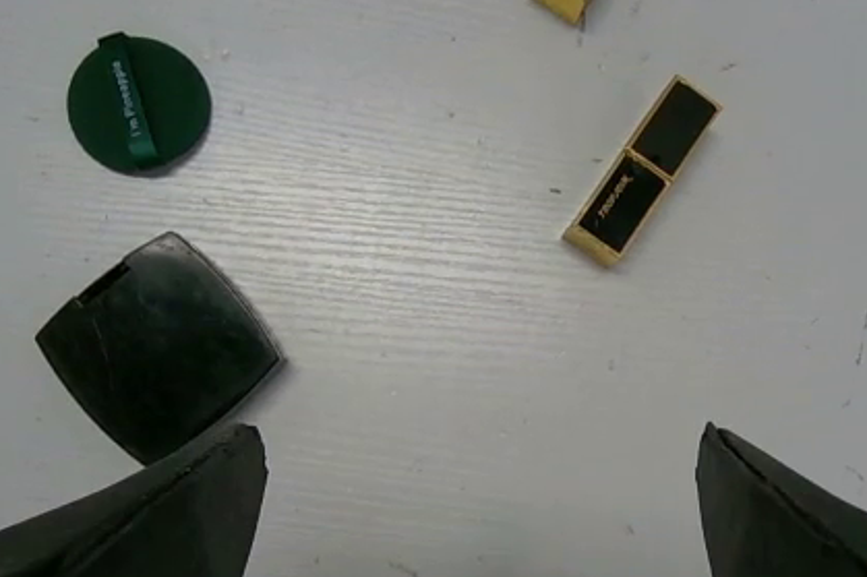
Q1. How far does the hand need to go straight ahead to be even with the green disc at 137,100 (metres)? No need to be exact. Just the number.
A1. 0.18

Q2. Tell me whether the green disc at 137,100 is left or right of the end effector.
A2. left

